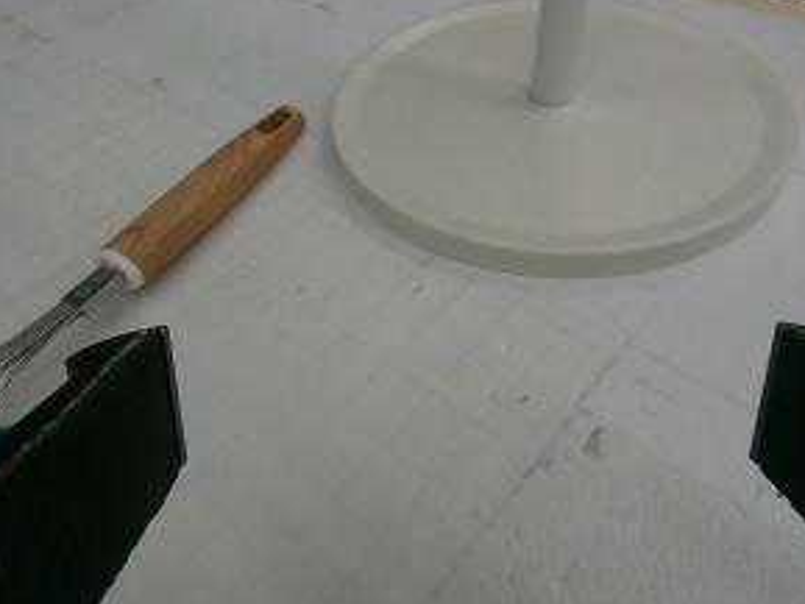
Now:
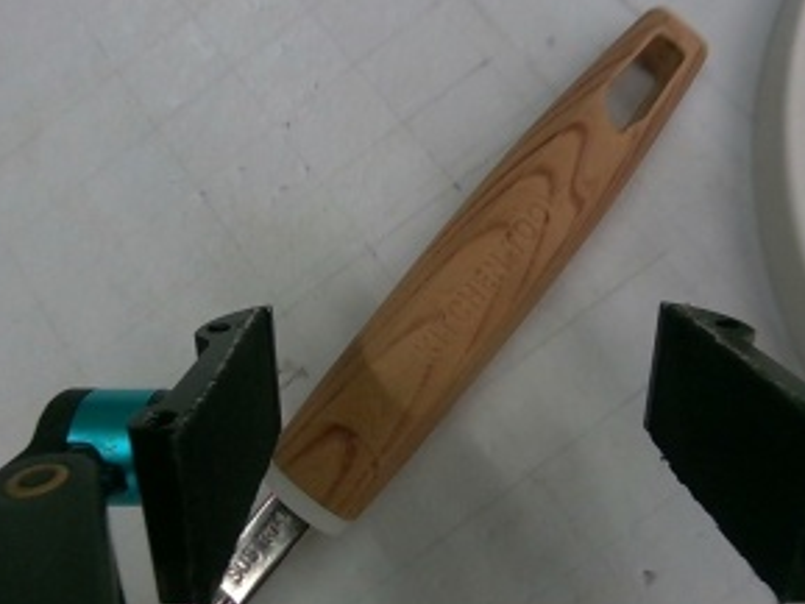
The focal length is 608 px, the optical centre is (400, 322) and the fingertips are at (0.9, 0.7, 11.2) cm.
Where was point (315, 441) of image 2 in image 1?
[123, 235]
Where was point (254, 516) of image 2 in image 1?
[90, 270]
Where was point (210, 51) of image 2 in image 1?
[81, 159]
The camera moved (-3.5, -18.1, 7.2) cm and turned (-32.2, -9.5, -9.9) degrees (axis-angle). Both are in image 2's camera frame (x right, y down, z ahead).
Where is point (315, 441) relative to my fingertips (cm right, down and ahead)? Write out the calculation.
Match in image 1: (123, 235)
Lens distortion: small
With the camera's turn undone = (123, 235) rotated by (32.2, 9.5, 9.9) degrees = (231, -227)
Parallax in y = -227 − 441 = -668 px
Pixels from centre = -227 − 322 = -549 px
Depth = (focal length × move down − pixels from centre × move ahead) ÷ parallax = (608 × (-18.1) − (-549) × 7.2) ÷ (-668) = (-11004.8 − (-3952.8)) ÷ (-668) = -7052 ÷ (-668) = 10.6 cm
Right of the camera = (x − centre x) × depth ÷ focal length = (315 − 400) × 10.6 ÷ 608 = -1.5 cm
Down from the camera = (y − centre y) × depth ÷ focal length = (441 − 322) × 10.6 ÷ 608 = 2.1 cm
Offset = (right, down, depth) − fingertips = (-1.5, 2.1, 10.6) − (0.9, 0.7, 11.2) = (-2.4, 1.4, -0.6) cm
Between the fingers? maybe
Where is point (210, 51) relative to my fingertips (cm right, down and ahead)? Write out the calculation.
Match in image 1: (81, 159)
Lens distortion: small
With the camera's turn undone = (81, 159) rotated by (32.2, 9.5, 9.9) degrees = (175, -368)
Parallax in y = -368 − 51 = -419 px
Pixels from centre = -368 − 322 = -690 px
Depth = (focal length × move down − pixels from centre × move ahead) ÷ parallax = (608 × (-18.1) − (-690) × 7.2) ÷ (-419) = (-11004.8 − (-4968)) ÷ (-419) = -6036.8 ÷ (-419) = 14.4 cm
Right of the camera = (x − centre x) × depth ÷ focal length = (210 − 400) × 14.4 ÷ 608 = -4.5 cm
Down from the camera = (y − centre y) × depth ÷ focal length = (51 − 322) × 14.4 ÷ 608 = -6.4 cm
Offset = (right, down, depth) − fingertips = (-4.5, -6.4, 14.4) − (0.9, 0.7, 11.2) = (-5.4, -7.1, 3.2) cm
Between the fingers? no
